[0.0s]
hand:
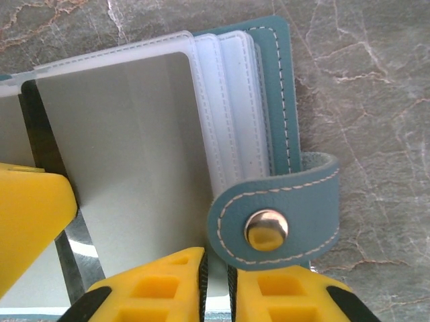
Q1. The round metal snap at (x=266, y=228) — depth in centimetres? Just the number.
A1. 5.6

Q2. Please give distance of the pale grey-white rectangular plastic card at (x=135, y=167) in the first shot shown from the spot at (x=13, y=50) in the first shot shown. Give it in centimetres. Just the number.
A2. 6.9

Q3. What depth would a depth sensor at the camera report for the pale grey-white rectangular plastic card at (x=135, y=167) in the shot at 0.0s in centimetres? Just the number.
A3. 8.8

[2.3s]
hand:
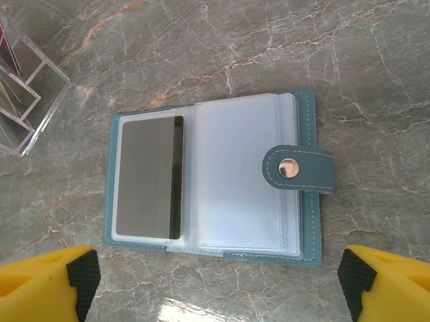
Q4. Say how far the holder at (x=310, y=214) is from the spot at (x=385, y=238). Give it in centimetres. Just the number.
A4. 3.9

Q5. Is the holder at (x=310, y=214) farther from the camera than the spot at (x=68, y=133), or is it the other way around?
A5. spot at (x=68, y=133)

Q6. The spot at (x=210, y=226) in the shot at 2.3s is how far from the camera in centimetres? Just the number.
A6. 16.6

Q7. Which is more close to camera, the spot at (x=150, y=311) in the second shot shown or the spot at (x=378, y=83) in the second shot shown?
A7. spot at (x=378, y=83) in the second shot shown

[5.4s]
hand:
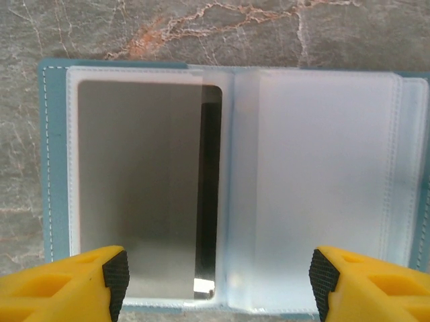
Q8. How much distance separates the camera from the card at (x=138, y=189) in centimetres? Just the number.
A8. 10.1

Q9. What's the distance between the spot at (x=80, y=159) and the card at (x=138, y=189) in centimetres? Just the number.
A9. 2.5

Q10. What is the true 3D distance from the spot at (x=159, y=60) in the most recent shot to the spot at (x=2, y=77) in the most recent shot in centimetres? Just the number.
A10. 6.5

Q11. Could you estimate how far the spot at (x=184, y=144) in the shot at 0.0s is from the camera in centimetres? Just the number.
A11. 8.3

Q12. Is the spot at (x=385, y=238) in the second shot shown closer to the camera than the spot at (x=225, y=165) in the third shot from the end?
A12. no

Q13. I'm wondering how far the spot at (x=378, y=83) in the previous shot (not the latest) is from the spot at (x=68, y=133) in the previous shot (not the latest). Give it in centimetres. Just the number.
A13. 25.1

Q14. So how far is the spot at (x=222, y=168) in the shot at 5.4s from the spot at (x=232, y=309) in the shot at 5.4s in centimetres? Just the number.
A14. 5.9

